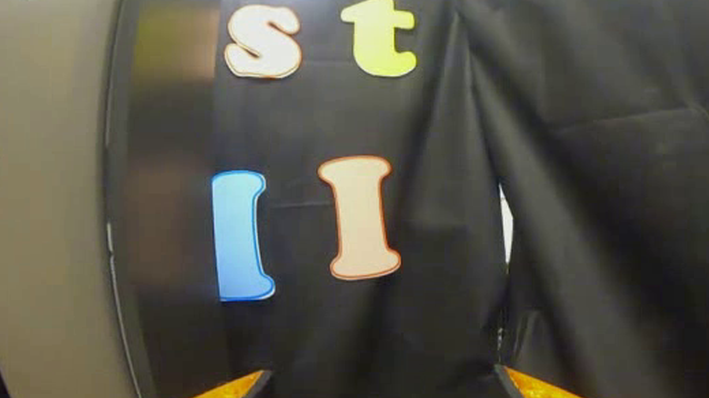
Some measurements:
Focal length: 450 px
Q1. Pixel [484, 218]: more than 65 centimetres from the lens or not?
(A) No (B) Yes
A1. B

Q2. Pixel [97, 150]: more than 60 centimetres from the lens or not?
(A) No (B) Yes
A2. A

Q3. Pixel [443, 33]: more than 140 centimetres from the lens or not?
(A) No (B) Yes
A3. A

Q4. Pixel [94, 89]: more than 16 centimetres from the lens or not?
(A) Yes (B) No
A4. A

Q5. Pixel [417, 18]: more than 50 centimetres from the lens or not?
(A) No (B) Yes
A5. B

